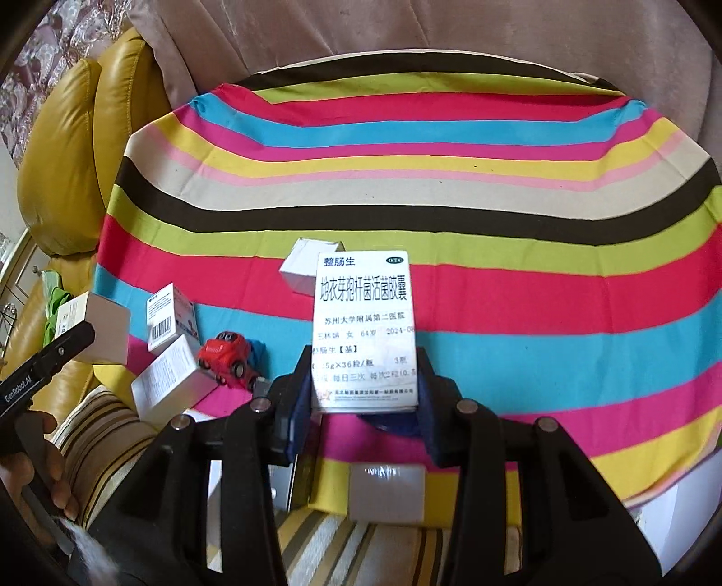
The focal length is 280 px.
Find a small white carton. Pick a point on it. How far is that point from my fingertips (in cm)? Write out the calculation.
Where the fingertips would meet: at (367, 357), depth ~ 12.9 cm
Small white carton: at (299, 265), depth ~ 22.6 cm
Ahead = object depth - fingertip depth = 22.6 - 12.9 = 9.7 cm
Right of the fingertips ~ -5.6 cm
Down from the fingertips ~ -4.9 cm
Distance = sqrt(ahead**2 + right**2 + down**2) = sqrt(9.7**2 + (-5.6)**2 + (-4.9)**2) = 12.2 cm
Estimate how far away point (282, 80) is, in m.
0.439
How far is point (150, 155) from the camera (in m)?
0.311
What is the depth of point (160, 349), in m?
0.193
